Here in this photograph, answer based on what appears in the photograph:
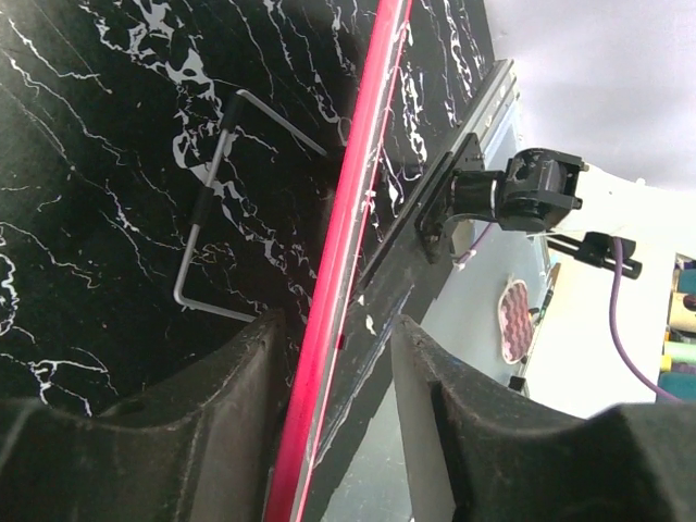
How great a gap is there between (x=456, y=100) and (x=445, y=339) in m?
0.318

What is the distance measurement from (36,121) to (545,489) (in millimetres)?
268

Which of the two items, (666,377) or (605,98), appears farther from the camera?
(666,377)

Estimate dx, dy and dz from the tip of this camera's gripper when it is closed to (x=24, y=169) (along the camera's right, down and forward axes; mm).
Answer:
(-154, -64, 77)

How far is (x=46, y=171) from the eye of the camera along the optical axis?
234 mm

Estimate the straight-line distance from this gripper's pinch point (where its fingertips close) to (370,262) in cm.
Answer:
33.5

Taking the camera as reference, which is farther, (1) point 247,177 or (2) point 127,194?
(1) point 247,177

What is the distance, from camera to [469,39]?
0.625 metres

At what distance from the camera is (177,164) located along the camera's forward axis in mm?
294

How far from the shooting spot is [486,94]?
0.693 metres

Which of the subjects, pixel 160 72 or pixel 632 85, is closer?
pixel 160 72

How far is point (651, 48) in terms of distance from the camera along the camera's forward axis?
0.648 m

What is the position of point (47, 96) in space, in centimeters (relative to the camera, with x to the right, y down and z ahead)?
(-15.0, -8.2, 23.1)

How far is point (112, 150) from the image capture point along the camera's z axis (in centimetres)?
26.0

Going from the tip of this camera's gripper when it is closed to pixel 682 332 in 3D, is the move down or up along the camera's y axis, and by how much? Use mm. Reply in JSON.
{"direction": "down", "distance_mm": 387}

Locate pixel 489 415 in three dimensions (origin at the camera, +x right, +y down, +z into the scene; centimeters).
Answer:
(2.1, 2.3, 7.0)

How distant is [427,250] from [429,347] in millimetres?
473

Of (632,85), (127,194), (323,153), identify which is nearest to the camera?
(127,194)

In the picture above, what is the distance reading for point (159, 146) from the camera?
0.927 ft

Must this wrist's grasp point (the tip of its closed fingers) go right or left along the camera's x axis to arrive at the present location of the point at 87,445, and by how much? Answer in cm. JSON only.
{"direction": "left", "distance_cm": 1.9}

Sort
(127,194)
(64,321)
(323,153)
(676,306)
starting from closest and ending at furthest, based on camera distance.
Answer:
1. (64,321)
2. (127,194)
3. (323,153)
4. (676,306)

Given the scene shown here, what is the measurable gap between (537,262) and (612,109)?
1.167 ft

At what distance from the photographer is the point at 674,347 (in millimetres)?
2543

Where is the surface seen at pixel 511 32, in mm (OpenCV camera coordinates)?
(249, -348, 716)

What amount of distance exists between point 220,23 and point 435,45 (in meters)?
0.320

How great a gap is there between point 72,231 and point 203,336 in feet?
0.366

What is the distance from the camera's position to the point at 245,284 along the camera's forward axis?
34.7 cm
